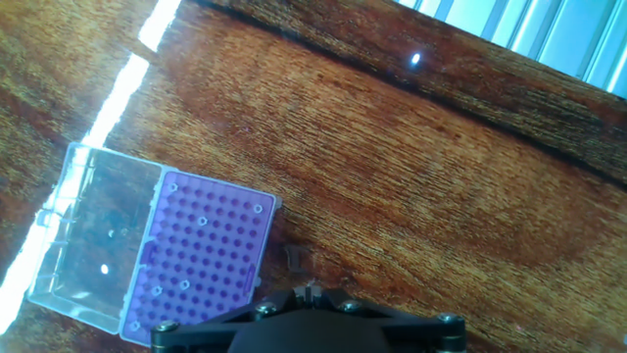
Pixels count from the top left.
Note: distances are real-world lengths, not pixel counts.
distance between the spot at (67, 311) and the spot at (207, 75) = 8.4 in.
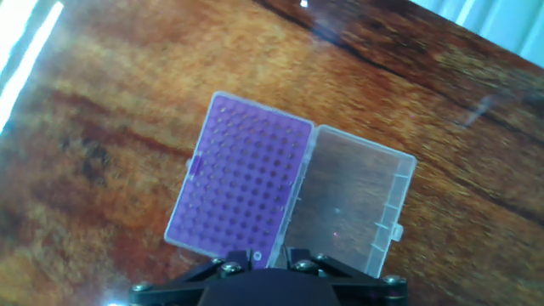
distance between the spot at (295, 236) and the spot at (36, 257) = 8.8 in.
